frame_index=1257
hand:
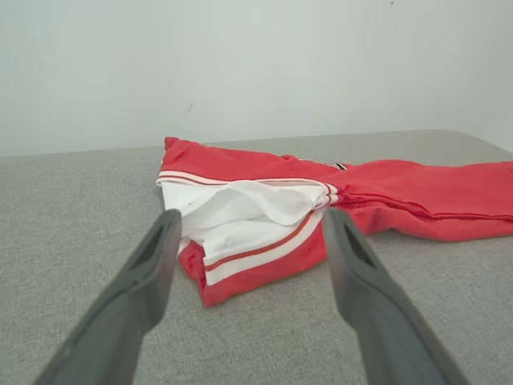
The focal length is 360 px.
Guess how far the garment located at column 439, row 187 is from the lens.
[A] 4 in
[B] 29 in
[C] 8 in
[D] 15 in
D
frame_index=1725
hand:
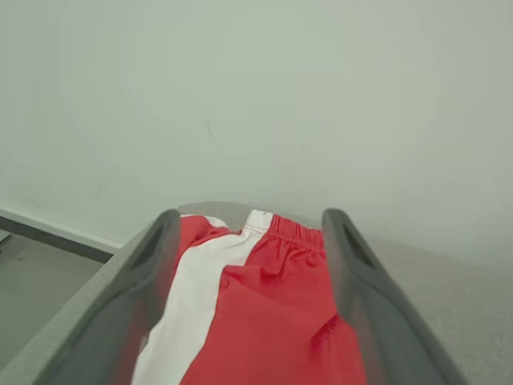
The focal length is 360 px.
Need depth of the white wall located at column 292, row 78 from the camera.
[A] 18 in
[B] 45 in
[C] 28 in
A
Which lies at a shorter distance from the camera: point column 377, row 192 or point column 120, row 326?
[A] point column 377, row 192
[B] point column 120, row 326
B
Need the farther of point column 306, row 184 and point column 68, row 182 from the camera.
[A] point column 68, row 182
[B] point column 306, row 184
A
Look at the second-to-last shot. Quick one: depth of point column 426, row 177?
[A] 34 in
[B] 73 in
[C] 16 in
C
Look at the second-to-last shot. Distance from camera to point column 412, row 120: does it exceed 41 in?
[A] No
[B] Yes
A
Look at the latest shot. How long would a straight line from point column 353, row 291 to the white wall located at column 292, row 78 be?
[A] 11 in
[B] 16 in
B
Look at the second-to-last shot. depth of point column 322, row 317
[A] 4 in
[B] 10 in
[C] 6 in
B
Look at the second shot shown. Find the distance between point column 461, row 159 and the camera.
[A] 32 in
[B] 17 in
B
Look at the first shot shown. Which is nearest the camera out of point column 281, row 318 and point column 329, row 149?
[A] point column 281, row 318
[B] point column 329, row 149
A
